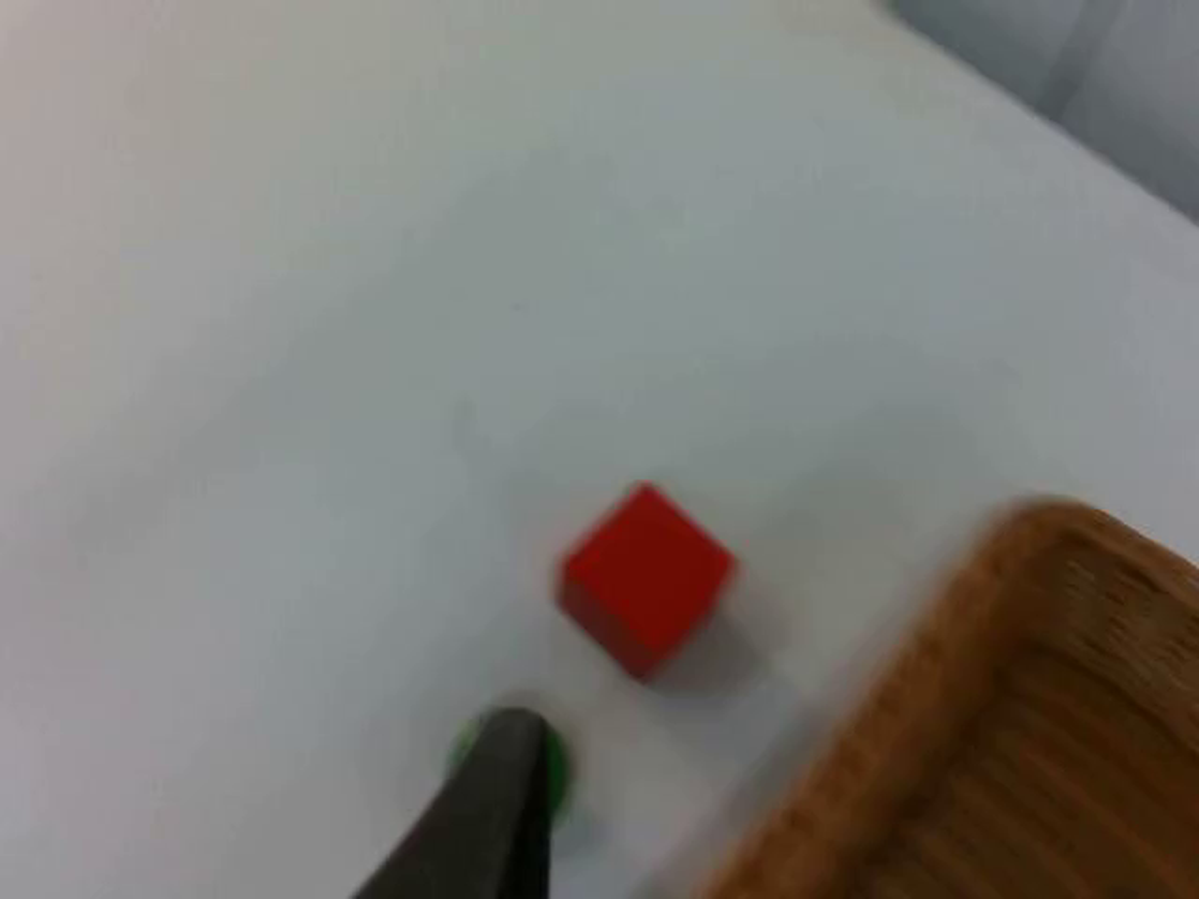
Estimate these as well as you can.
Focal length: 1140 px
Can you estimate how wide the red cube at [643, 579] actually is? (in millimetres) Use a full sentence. In reality, the red cube at [643, 579] is 60 millimetres wide.
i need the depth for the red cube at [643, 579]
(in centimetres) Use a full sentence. The depth of the red cube at [643, 579] is 41.0 centimetres.
